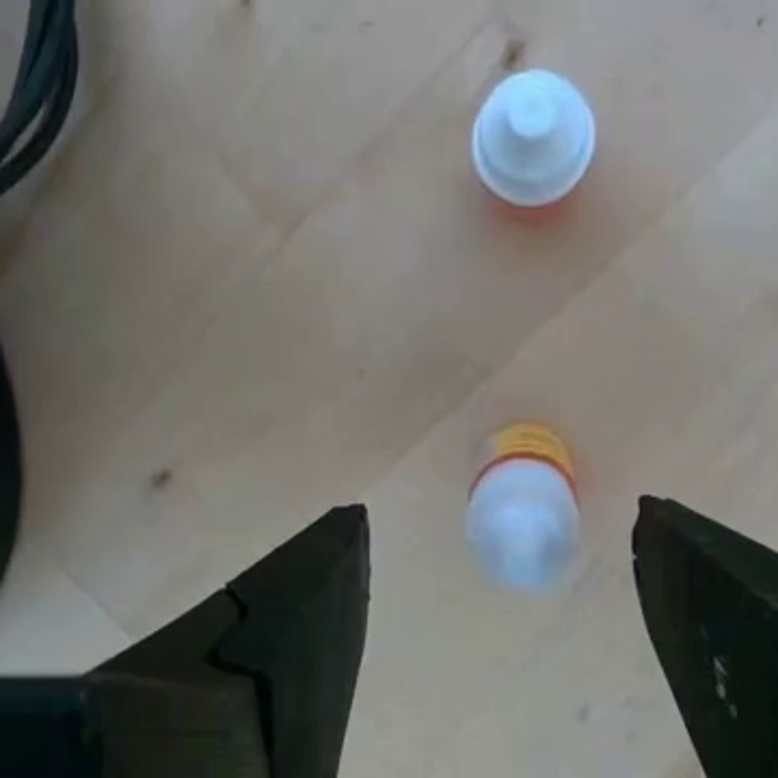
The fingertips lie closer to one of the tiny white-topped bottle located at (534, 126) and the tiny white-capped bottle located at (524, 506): the tiny white-capped bottle.
